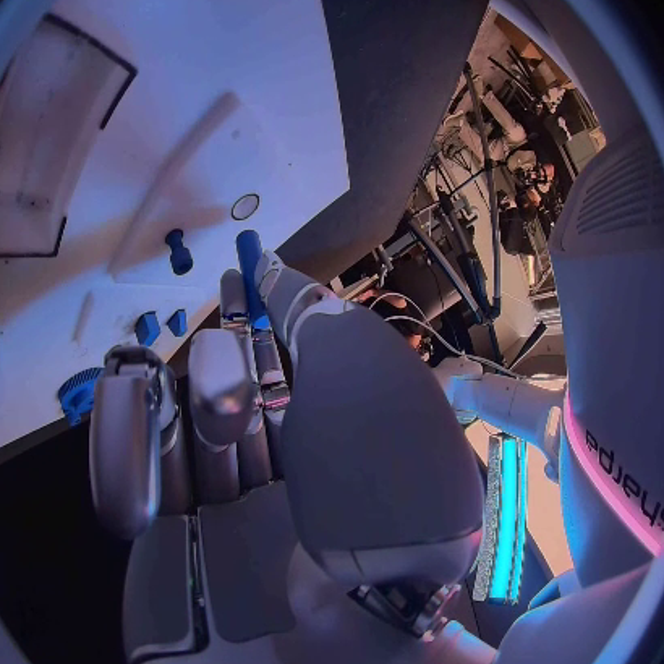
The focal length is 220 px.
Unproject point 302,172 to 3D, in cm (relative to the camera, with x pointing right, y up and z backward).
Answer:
(-2.1, 10.0, -15.1)

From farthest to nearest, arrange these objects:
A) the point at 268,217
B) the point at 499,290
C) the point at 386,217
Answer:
the point at 499,290 > the point at 386,217 > the point at 268,217

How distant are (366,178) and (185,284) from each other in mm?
215

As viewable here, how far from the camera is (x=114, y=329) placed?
0.382 feet

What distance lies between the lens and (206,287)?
18.8 centimetres

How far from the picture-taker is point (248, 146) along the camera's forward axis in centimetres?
9.6

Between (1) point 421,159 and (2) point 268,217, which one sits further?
(1) point 421,159

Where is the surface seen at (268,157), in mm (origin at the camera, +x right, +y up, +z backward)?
(-37, 86, -114)

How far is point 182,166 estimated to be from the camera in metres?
0.07

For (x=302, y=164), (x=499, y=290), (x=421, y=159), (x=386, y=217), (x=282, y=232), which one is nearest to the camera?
(x=302, y=164)

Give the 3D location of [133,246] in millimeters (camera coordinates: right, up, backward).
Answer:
(-109, 41, -85)

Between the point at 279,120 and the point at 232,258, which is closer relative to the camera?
the point at 279,120

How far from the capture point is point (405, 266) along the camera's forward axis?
157.5cm

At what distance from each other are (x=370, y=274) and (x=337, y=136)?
1.61 m

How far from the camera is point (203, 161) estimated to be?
0.08m

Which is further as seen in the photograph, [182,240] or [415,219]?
[415,219]

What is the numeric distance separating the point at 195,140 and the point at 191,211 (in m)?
0.04

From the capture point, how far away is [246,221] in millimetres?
150

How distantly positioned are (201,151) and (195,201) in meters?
0.03

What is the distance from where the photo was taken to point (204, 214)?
0.11 meters

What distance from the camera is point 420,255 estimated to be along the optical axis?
1.53 m

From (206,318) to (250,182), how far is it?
198mm

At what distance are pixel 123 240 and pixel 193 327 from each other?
0.625 feet
